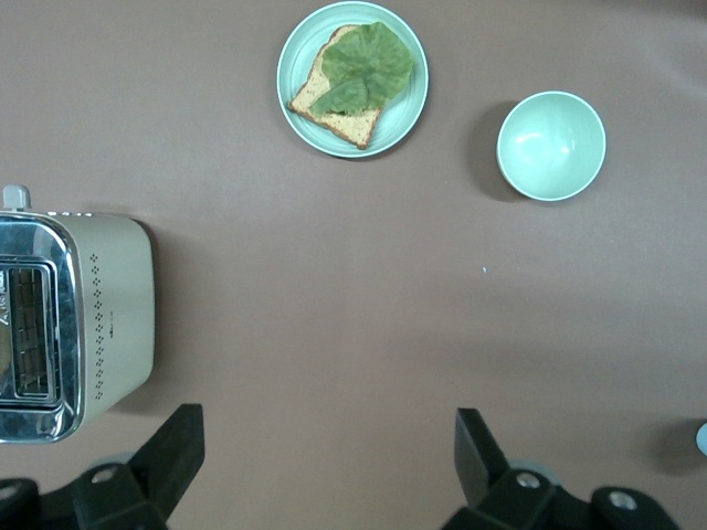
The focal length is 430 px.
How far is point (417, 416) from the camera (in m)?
0.63
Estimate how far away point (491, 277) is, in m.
0.61
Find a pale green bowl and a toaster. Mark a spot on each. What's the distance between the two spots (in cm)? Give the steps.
Pale green bowl: pixel (550, 149), depth: about 57.4 cm
Toaster: pixel (77, 275), depth: about 45.2 cm
Gap in the image plane: about 58.3 cm
Depth gap = 57.4 - 45.2 = 12.2 cm
Total distance = sqrt(gap in the image plane^2 + depth gap^2) = sqrt(58.3^2 + 12.2^2) = 59.6 cm
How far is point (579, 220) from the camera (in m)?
0.59
